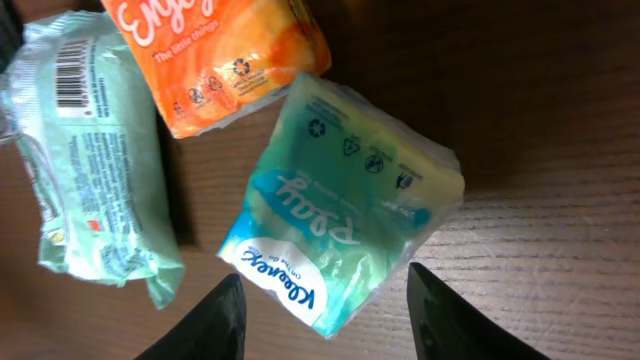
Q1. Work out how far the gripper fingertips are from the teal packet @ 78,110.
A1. Roughly 4.1 in.

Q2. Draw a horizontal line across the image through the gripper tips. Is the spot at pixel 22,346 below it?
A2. Yes.

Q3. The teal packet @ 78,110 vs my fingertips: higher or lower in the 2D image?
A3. Higher.

